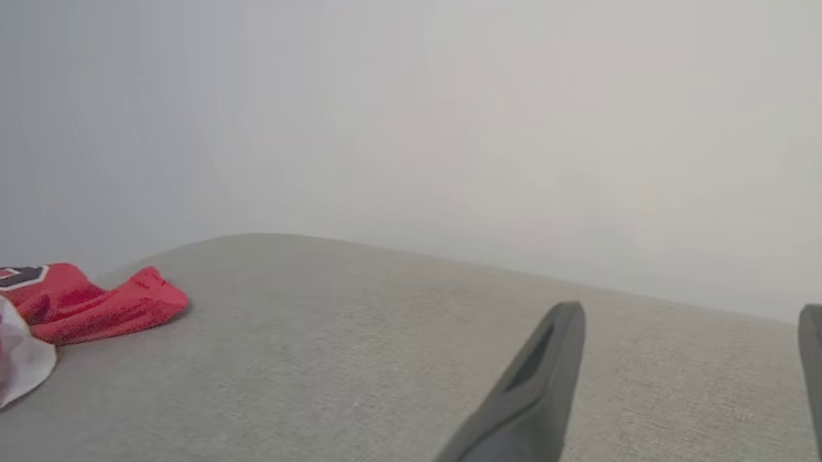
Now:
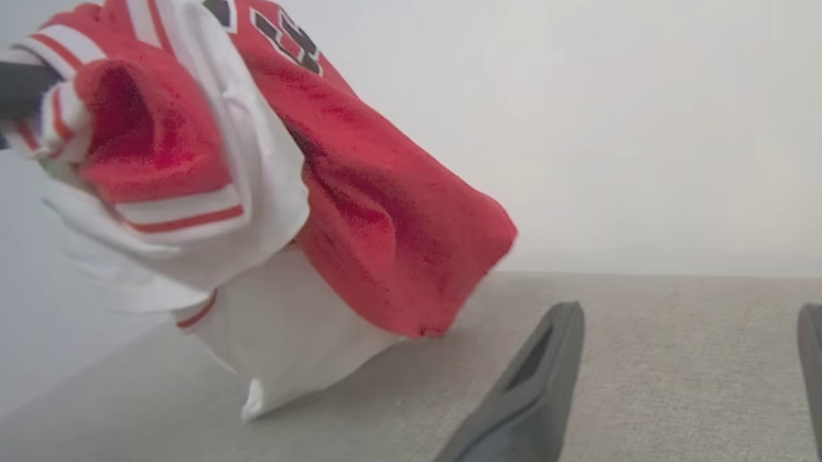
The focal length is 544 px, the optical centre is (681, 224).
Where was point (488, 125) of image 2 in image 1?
[492, 112]
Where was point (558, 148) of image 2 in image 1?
[559, 147]
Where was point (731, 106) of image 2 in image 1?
[742, 134]
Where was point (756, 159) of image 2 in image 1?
[759, 191]
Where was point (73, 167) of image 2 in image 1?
moved
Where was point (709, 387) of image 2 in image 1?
[681, 439]
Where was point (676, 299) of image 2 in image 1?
[658, 330]
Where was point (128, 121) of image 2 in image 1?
moved
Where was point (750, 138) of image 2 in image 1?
[757, 170]
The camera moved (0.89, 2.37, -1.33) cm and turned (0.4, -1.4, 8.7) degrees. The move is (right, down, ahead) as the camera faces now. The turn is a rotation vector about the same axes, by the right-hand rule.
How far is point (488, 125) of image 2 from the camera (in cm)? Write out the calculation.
In image 1: (492, 112)
Lens distortion: small
Without the rotation = (492, 112) rotated by (-0.4, 1.4, -8.7) degrees = (493, 145)
Parallax in y = 145 - 125 = 20 px
Pixels from centre = 145 - 224 = -79 px
Depth = (focal length · move down - pixels from centre · move ahead) / parallax = (544 · 2.37 - (-79) · (-1.33)) / 20 = (1289.28 - 105.07) / 20 = 1184.21 / 20 = 59.2 cm
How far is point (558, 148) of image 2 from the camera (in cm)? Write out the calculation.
In image 1: (559, 147)
Lens distortion: small
Without the rotation = (559, 147) rotated by (-0.4, 1.4, -8.7) degrees = (563, 169)
Parallax in y = 169 - 148 = 21 px
Pixels from centre = 169 - 224 = -55 px
Depth = (focal length · move down - pixels from centre · move ahead) / parallax = (544 · 2.37 - (-55) · (-1.33)) / 21 = (1289.28 - 73.15) / 21 = 1216.13 / 21 = 57.9 cm
